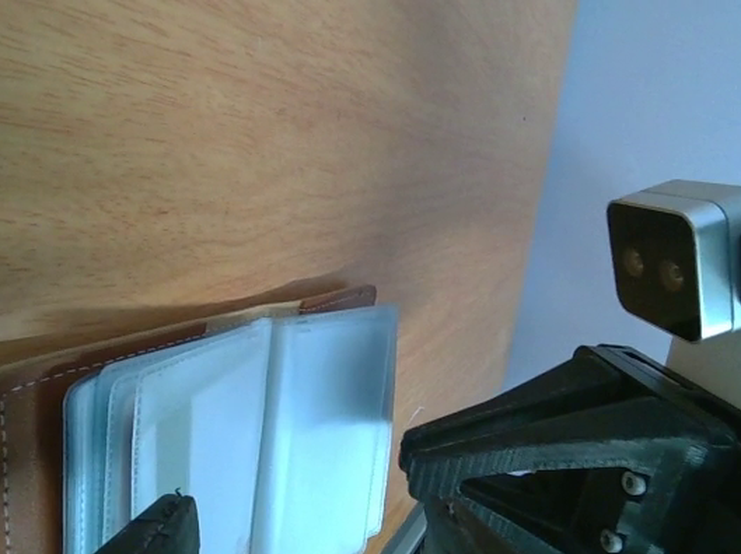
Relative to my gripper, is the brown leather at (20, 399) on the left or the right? The brown leather at (20, 399) lies to the gripper's left.
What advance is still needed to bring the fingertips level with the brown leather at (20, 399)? Only counting the approach direction, the brown leather at (20, 399) is forward of the fingertip plane by 0.9 cm.
